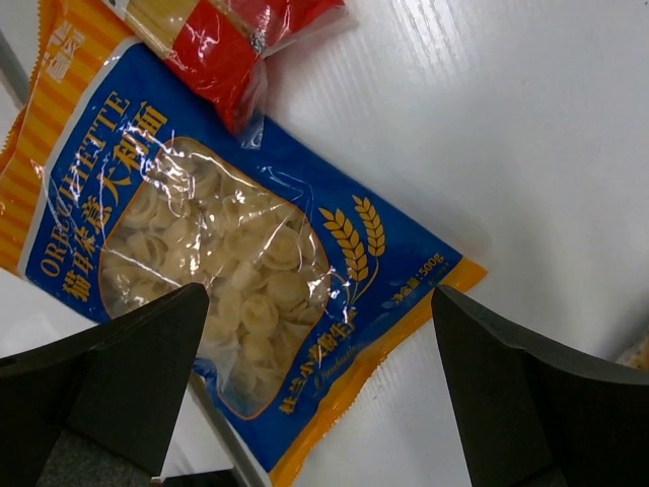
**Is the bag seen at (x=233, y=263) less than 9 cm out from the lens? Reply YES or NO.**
NO

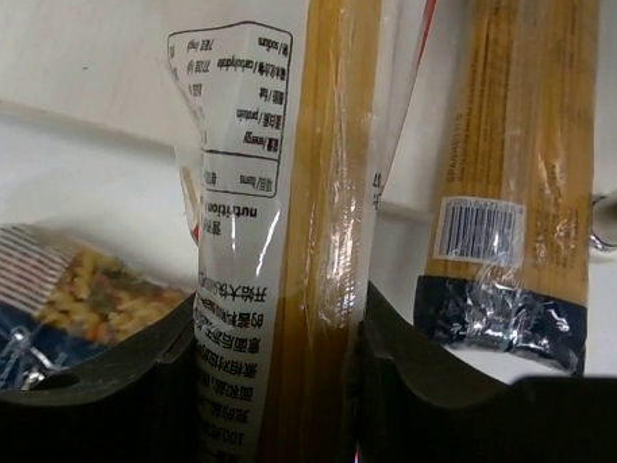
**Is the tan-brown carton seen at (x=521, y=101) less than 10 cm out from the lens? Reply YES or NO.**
NO

